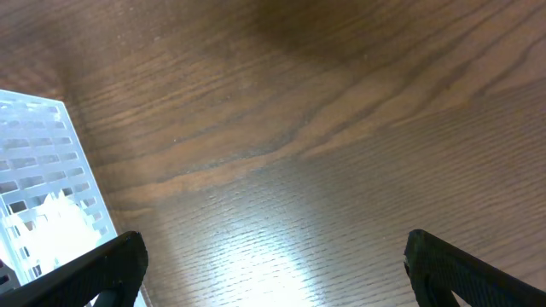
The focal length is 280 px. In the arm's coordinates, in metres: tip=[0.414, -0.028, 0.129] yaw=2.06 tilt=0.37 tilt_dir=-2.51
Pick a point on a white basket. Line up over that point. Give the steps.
White basket: pixel (43, 170)
Where the gripper would land: (280, 183)
Offset right in the image ≈ -0.173 m
Offset up in the image ≈ 0.014 m
Image right, in the arm's axes = (cos(yaw), sin(yaw)) = (cos(2.06), sin(2.06)) = (-0.470, 0.883)
Image up, in the arm's axes = (-sin(yaw), cos(yaw)) = (-0.883, -0.470)
Move = offset right · image right + offset up · image up = -0.173 · (-0.470, 0.883) + 0.014 · (-0.883, -0.470) = (0.069, -0.159) m
Target = tip + move = (0.414, -0.028) + (0.069, -0.159) = (0.483, -0.187) m
Distance to move = √(0.069² + (-0.159)²) = 0.173 m
Lined up already (within 0.02 m)? 0.173 ≥ 0.02, so no
